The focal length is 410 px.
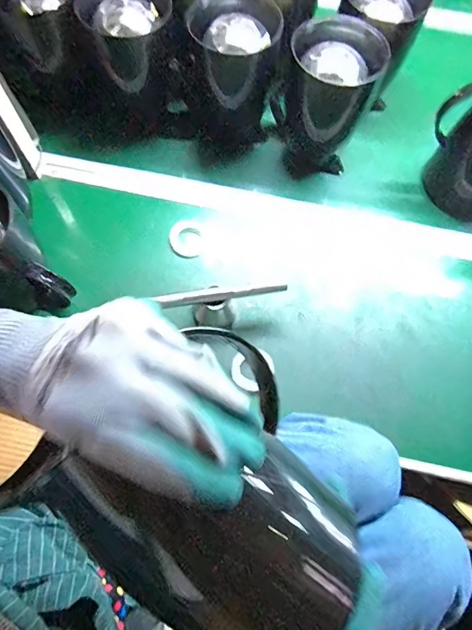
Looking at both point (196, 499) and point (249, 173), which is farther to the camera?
point (249, 173)

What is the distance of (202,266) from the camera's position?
2.084 ft

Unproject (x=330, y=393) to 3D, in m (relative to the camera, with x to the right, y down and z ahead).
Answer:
(0.130, 0.109, 0.565)

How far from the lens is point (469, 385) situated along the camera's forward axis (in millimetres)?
585

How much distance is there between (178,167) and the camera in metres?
0.74

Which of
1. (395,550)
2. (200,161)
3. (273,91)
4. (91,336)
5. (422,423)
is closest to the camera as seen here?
(91,336)

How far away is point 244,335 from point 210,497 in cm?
40.6

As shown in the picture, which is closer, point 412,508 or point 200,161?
point 412,508

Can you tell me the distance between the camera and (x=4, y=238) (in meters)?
0.45

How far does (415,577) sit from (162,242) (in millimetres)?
518

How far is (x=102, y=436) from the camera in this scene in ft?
0.58

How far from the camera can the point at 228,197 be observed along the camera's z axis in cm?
68.8

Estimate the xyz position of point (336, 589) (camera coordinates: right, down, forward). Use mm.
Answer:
(62, 170, 253)

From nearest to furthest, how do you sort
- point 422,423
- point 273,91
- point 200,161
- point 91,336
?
point 91,336
point 422,423
point 273,91
point 200,161

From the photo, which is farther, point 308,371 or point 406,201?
point 406,201

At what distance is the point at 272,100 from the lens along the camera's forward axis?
663 mm

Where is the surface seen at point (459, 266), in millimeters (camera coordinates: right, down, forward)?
(365, -79, 667)

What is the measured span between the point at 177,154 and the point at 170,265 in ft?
0.77

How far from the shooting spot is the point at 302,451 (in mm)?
418

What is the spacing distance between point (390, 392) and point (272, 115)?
18.85 inches

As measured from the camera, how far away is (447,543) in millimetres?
382

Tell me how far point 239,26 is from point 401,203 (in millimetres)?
379

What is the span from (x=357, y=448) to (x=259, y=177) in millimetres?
516
